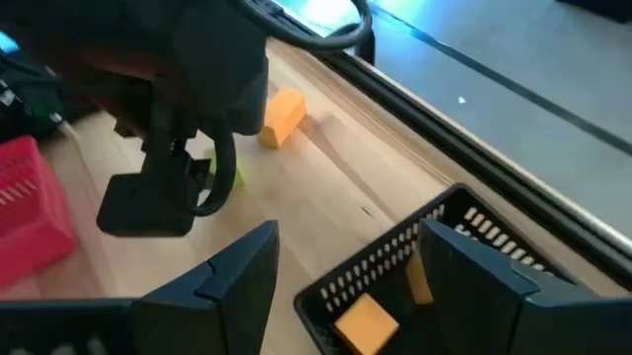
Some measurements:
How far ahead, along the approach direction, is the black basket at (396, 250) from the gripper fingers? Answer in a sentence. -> The black basket at (396, 250) lies ahead of the gripper tips, along the gripper axis, by 113 millimeters.
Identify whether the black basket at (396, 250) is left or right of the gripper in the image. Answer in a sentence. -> In the photo, the black basket at (396, 250) is found to the right of the gripper.
